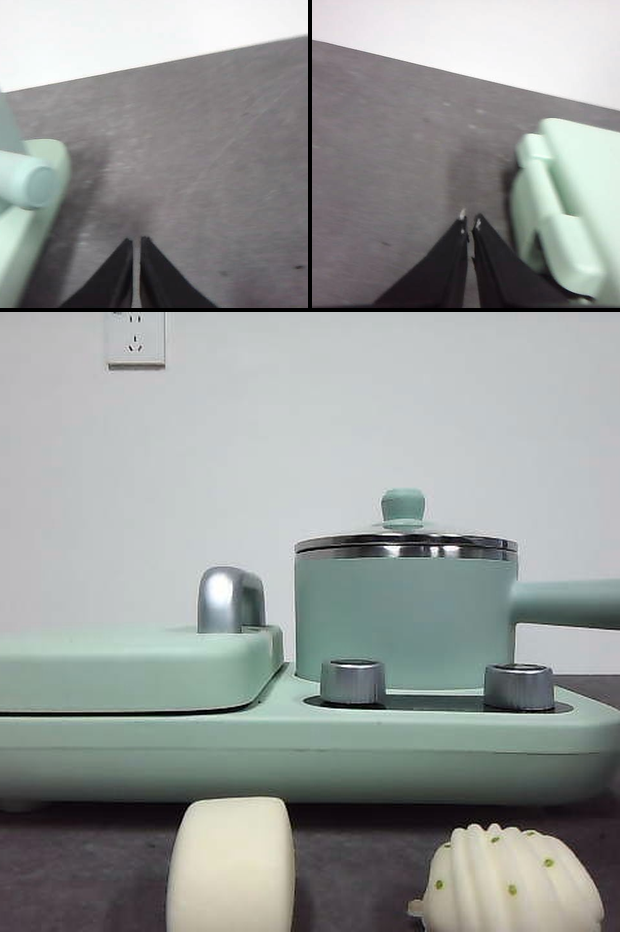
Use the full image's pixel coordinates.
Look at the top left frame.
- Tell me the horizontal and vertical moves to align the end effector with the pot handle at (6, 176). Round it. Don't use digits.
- seven centimetres left and zero centimetres up
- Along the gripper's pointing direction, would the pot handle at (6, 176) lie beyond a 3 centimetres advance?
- yes
